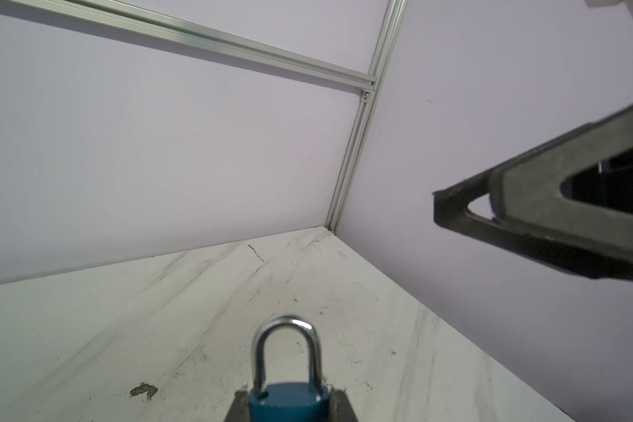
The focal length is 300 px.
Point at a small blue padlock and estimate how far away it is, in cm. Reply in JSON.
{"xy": [289, 409], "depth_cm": 8.9}
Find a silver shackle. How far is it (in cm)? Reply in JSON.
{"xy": [292, 322], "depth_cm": 10.4}
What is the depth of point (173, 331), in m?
0.480
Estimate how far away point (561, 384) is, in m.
0.583
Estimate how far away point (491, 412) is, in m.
0.488
